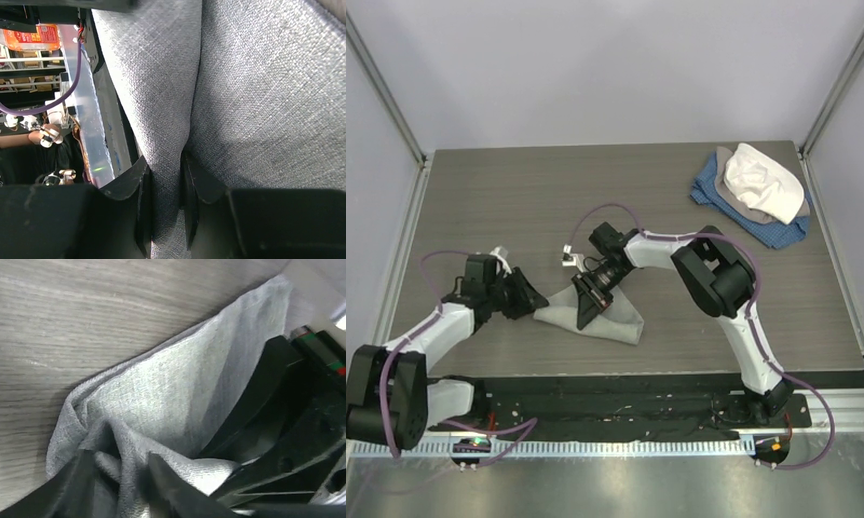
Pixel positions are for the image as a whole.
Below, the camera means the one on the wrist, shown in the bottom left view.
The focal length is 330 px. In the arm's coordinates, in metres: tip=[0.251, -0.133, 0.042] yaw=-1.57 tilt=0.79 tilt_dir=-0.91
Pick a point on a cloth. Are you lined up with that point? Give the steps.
Cloth: pixel (193, 399)
Spot straight below the gripper: (118, 457)
Error right in the picture ≈ 0.084 m
Error up in the picture ≈ -0.001 m
Picture right, in the arm's axes = (cos(yaw), sin(yaw)) = (cos(-1.57), sin(-1.57)) = (0.001, -1.000)
Picture up, in the arm's axes = (-sin(yaw), cos(yaw)) = (1.000, 0.001)
Move = error right * picture right + error up * picture up = 0.084 * (0.001, -1.000) + (-0.001) * (1.000, 0.001) = (-0.001, -0.084) m
Target = tip + move = (0.251, -0.133) + (-0.001, -0.084) = (0.250, -0.217) m
Length of the move = sqrt((-0.001)^2 + (-0.084)^2) = 0.084 m
Lined up (within 0.02 m)? 0.084 >= 0.02, so no
